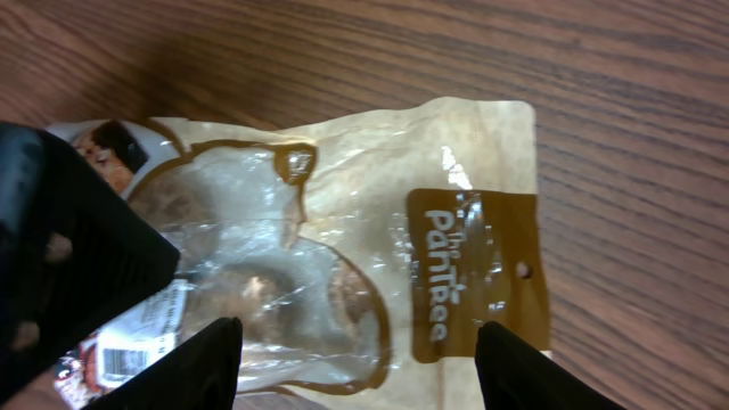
I'm trying to aim at the barcode — tell me the sideways and up/down shift. In cm, please.
Answer: 10.5 centimeters left, then 6.1 centimeters down
Whether the white printed label at (138, 337) is to the gripper's right. Return a boolean.
Answer: false
If the gripper moves 3 centimeters in the direction it points, is it still short of the barcode, or not? Return a boolean.
Answer: true
What's the approach-axis offset to the white printed label at (138, 337) from the fingertips in cm?
Answer: 5.0 centimeters
